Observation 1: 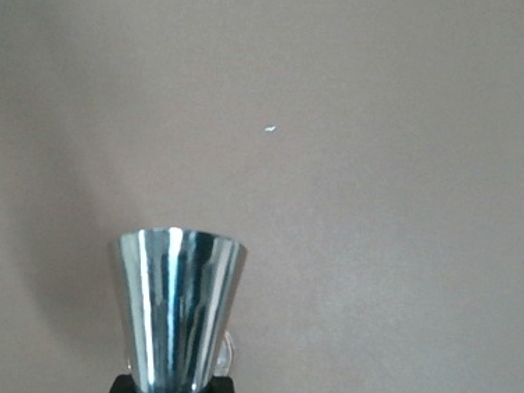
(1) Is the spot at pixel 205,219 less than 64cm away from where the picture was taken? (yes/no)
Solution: Yes.
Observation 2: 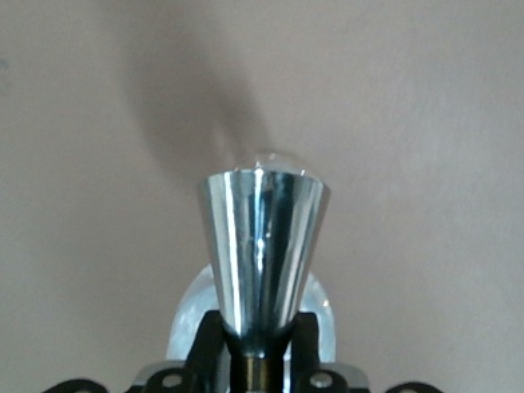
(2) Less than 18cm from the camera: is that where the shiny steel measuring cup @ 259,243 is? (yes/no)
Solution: Yes.
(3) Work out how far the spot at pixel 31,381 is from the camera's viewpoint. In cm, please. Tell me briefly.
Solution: Looks like 47.8cm.
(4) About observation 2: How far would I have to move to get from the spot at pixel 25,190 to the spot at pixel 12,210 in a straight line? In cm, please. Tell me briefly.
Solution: I get 2.2cm.
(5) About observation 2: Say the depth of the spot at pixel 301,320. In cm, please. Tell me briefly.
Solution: I'd estimate 15.4cm.
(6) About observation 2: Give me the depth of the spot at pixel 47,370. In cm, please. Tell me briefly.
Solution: Roughly 47.1cm.
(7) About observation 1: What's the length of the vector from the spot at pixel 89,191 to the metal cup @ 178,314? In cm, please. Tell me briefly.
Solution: About 19.4cm apart.
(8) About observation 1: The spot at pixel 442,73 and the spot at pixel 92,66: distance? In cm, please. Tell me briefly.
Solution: Close to 20.2cm.
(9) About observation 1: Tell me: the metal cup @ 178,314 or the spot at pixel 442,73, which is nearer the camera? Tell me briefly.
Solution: Pretty sure it's the metal cup @ 178,314.
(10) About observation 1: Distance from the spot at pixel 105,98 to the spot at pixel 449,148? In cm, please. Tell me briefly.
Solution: About 20.6cm apart.
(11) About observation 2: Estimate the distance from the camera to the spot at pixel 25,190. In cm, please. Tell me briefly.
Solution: It's roughly 38.7cm from the lens.
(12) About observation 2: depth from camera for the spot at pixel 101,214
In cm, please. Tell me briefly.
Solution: It's about 39.2cm away.
